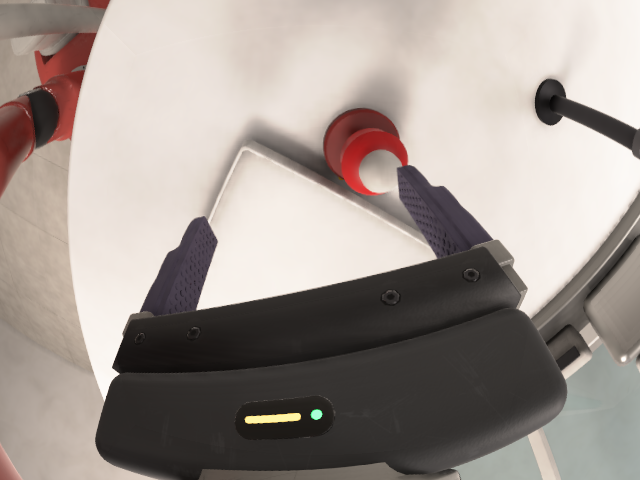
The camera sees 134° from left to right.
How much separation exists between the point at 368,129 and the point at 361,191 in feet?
0.14

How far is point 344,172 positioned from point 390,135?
4.0 cm

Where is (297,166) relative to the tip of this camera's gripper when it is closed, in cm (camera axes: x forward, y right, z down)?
(6.1, -0.7, -3.9)

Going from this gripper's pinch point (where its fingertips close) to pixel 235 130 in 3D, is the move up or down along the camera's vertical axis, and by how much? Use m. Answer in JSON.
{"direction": "up", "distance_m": 0.068}

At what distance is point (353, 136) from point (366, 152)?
0.02 m

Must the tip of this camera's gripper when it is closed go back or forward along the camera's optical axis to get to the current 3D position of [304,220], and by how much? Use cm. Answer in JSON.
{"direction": "forward", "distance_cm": 10.2}

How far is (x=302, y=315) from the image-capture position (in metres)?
0.06

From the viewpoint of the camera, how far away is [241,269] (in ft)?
0.93

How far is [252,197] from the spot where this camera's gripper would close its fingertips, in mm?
98

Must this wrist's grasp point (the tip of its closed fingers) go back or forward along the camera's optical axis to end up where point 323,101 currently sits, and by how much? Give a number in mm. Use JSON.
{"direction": "forward", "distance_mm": 42}

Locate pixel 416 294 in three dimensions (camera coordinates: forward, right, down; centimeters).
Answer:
(5.9, 2.2, 1.2)

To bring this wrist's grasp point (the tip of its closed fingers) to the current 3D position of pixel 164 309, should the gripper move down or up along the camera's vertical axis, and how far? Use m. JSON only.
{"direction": "down", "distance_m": 0.047}

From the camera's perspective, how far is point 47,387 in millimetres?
1565

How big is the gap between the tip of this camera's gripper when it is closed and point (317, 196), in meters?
0.09

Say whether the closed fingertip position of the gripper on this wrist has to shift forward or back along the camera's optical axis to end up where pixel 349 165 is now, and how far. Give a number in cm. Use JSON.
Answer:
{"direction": "forward", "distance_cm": 2.2}

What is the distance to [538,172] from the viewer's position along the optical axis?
24.1 centimetres

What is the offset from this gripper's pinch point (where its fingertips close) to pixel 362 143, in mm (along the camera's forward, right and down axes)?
(14, 38, -42)

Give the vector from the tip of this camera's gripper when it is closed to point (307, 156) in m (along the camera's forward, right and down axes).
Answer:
(0.068, 0.000, -0.050)

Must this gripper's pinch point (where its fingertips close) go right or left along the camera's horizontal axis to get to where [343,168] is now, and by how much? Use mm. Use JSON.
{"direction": "right", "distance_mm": 26}

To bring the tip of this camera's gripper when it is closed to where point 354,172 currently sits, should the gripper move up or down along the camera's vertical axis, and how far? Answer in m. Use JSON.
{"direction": "up", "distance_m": 0.025}
